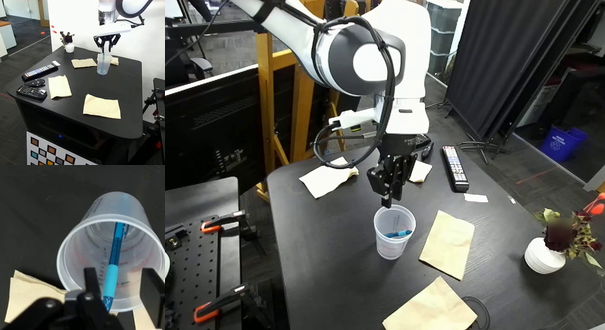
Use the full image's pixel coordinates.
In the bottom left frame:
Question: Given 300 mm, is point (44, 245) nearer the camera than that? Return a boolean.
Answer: false

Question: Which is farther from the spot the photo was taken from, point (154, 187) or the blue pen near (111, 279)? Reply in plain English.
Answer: The farther one is point (154, 187).

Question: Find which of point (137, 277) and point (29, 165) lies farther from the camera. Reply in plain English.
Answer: Probably point (29, 165).

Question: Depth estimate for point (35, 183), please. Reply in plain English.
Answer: Close to 315 mm.

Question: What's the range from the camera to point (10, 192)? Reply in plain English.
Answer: 325 mm.

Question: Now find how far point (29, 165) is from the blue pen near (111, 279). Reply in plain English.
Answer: Just about 168 mm.

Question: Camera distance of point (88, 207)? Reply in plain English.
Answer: Its depth is about 322 mm.

